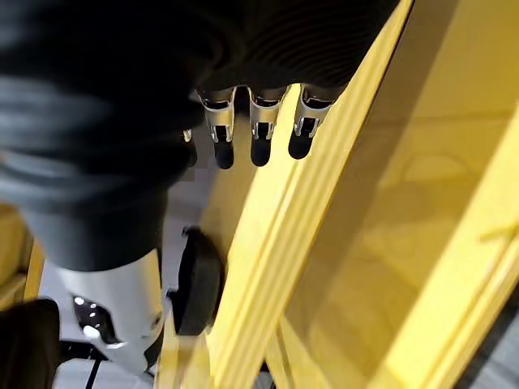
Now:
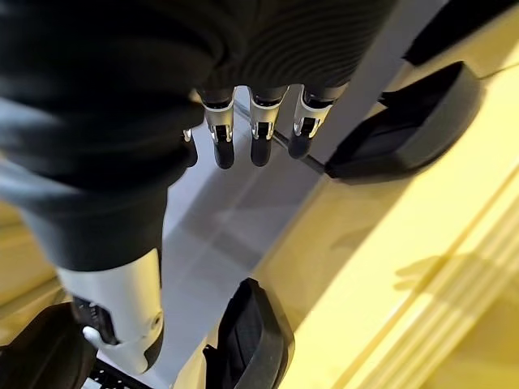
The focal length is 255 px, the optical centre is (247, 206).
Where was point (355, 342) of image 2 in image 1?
[257, 249]
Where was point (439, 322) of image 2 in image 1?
[307, 211]
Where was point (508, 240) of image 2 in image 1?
[340, 131]
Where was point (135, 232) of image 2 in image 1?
on the gripper
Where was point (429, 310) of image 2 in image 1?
[297, 204]
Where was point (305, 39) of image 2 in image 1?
on the gripper
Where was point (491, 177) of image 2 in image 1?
hidden
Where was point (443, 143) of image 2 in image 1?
hidden
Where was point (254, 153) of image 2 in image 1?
on the gripper
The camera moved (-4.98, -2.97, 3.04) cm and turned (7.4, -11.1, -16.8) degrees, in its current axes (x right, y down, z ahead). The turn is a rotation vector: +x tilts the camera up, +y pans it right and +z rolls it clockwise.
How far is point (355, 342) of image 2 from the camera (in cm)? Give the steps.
Match in image 1: (257, 249)
Lens distortion: small
Without the rotation = (257, 249) rotated by (-7.4, 11.1, 16.8) degrees = (289, 293)
Parallax in x = 289 − 355 = -66 px
Pixels from centre = 289 − 247 = 42 px
Depth = (focal length × move right − pixels from centre × move ahead) / parallax = (255 × (-4.98) − 42 × 3.04) / (-66) = (-1269.9 − 127.68) / (-66) = -1397.58 / (-66) = 21.2 cm
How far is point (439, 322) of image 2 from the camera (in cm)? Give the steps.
Match in image 1: (307, 211)
Lens distortion: small
Without the rotation = (307, 211) rotated by (-7.4, 11.1, 16.8) degrees = (354, 272)
Parallax in x = 354 − 439 = -85 px
Pixels from centre = 354 − 247 = 107 px
Depth = (focal length × move right − pixels from centre × move ahead) / parallax = (255 × (-4.98) − 107 × 3.04) / (-85) = (-1269.9 − 325.28) / (-85) = -1595.18 / (-85) = 18.8 cm
